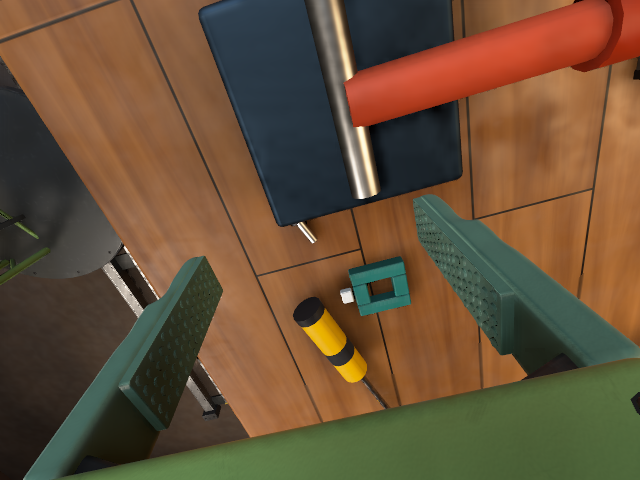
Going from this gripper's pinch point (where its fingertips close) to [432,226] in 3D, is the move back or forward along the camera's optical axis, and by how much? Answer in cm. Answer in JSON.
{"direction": "back", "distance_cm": 3.2}

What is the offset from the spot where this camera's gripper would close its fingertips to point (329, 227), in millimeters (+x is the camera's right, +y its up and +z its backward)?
(14, 16, -172)

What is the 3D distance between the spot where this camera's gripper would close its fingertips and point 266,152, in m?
0.089

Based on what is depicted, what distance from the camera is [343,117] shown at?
188 millimetres

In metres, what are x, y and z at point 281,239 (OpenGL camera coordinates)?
(-0.040, 0.001, -0.322)

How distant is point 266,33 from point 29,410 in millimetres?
2141

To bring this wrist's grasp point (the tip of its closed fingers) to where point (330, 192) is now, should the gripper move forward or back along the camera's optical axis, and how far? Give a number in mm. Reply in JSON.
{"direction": "forward", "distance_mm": 71}

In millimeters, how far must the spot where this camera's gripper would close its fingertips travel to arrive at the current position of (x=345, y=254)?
190

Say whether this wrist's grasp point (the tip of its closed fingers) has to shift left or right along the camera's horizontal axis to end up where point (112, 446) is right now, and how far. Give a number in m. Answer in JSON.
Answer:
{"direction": "left", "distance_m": 0.048}

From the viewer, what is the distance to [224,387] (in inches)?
16.63

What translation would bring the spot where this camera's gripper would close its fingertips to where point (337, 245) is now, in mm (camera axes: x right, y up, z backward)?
(23, -3, -182)

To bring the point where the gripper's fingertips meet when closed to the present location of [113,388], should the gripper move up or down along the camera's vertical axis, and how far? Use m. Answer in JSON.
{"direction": "down", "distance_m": 0.036}

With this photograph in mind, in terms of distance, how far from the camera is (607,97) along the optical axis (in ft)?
0.888

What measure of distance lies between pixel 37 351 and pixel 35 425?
21.70 inches

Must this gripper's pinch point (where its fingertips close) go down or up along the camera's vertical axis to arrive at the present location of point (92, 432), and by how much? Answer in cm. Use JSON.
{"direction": "down", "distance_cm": 4.3}

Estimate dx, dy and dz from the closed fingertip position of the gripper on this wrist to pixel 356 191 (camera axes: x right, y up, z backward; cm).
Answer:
(2.9, 3.7, -6.5)

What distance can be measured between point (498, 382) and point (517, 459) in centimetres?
49.9

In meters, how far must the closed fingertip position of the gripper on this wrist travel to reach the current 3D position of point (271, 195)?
0.084

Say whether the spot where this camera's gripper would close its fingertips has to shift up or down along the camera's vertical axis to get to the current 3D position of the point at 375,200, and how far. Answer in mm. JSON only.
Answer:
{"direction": "up", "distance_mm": 32}

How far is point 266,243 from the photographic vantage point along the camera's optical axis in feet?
1.062
